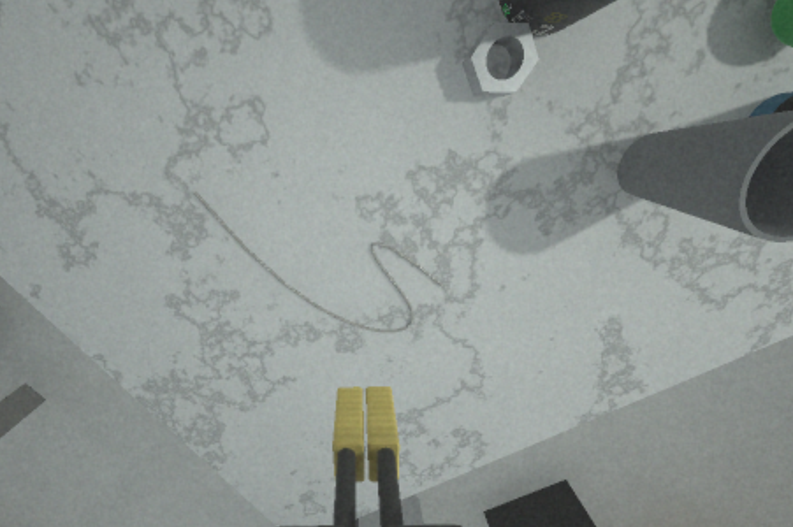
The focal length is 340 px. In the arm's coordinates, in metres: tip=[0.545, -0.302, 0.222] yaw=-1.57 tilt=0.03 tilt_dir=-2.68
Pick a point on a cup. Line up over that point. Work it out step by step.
Cup: pixel (723, 171)
Going straight down, the gripper lands at: (357, 243)
Offset right in the picture: about 0.198 m
Offset up in the picture: about 0.058 m
Picture right, in the arm's axes = (cos(yaw), sin(yaw)) = (cos(-1.57), sin(-1.57)) = (0.001, -1.000)
Picture up, in the arm's axes = (-sin(yaw), cos(yaw)) = (1.000, 0.001)
Move = offset right * picture right + offset up * picture up = 0.198 * (0.001, -1.000) + 0.058 * (1.000, 0.001) = (0.058, -0.198) m
New position = tip + move = (0.545, -0.302) + (0.058, -0.198) = (0.603, -0.500) m
Length of the move = sqrt(0.058^2 + (-0.198)^2) = 0.206 m
Lined up to begin with (within 0.02 m)? 0.206 >= 0.02, so no
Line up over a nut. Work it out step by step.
Nut: pixel (517, 51)
Going straight down, the gripper lands at: (357, 243)
Offset right in the picture: about 0.112 m
Offset up in the picture: about 0.132 m
Picture right, in the arm's axes = (cos(yaw), sin(yaw)) = (cos(-1.57), sin(-1.57)) = (0.001, -1.000)
Picture up, in the arm's axes = (-sin(yaw), cos(yaw)) = (1.000, 0.001)
Move = offset right * picture right + offset up * picture up = 0.112 * (0.001, -1.000) + 0.132 * (1.000, 0.001) = (0.132, -0.112) m
New position = tip + move = (0.545, -0.302) + (0.132, -0.112) = (0.677, -0.414) m
Length of the move = sqrt(0.132^2 + (-0.112)^2) = 0.173 m
Lined up to begin with (within 0.02 m)? 0.173 >= 0.02, so no
